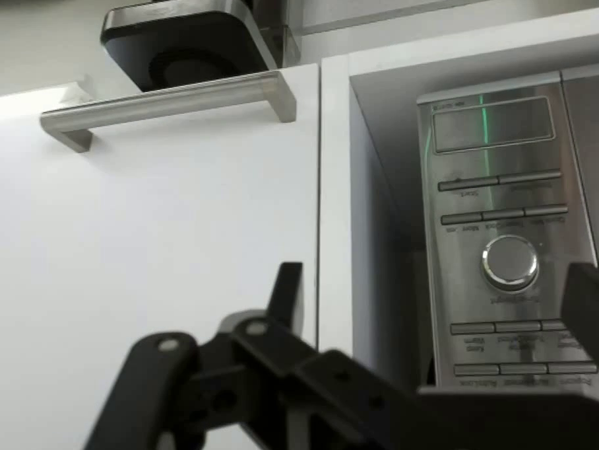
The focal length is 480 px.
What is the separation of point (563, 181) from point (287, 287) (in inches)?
7.86

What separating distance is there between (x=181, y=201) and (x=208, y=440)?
0.488 ft

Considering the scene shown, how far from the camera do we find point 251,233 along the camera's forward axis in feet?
0.991

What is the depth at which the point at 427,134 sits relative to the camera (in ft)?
0.984

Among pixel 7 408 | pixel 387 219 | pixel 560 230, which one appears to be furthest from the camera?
pixel 387 219

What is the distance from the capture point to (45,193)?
36.9 centimetres

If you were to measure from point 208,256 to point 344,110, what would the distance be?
4.98 inches

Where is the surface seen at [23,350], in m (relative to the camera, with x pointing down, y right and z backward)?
(0.080, -0.174, -0.323)

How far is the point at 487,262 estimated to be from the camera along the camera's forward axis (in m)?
0.246

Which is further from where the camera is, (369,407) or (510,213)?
(510,213)

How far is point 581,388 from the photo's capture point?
0.222 metres

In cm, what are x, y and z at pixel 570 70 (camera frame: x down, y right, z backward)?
(-9.4, 16.5, -28.3)

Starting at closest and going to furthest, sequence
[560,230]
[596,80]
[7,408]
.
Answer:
[560,230] < [596,80] < [7,408]

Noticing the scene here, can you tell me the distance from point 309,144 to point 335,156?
22 millimetres

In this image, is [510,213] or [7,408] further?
[7,408]

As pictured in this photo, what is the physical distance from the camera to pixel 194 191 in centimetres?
32.8

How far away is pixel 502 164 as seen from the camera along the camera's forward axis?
0.905 ft

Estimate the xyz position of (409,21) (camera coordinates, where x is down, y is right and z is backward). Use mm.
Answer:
(-334, 181, -785)

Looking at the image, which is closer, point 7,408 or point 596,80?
point 596,80

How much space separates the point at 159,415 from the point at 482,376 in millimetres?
196

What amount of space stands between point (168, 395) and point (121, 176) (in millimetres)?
285

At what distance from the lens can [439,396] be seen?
0.091 m

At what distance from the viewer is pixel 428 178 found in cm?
28.8
